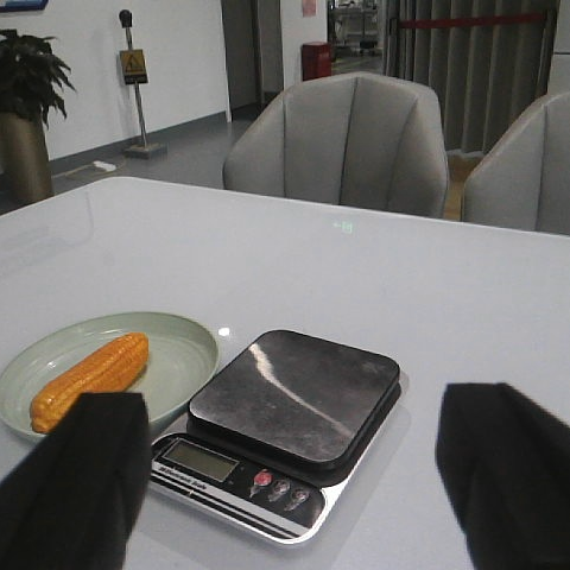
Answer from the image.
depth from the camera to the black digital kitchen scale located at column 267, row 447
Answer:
roughly 41.5 centimeters
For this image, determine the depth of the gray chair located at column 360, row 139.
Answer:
roughly 124.2 centimeters
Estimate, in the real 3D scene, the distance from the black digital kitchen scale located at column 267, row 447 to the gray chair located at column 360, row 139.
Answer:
roughly 93.7 centimeters
